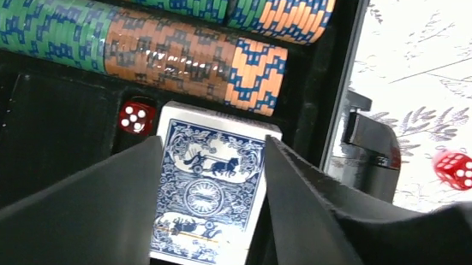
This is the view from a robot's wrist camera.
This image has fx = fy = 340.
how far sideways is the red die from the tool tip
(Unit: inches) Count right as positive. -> 6.0
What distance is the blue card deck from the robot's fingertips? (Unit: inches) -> 2.3
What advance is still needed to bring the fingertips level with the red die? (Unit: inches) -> 0.7
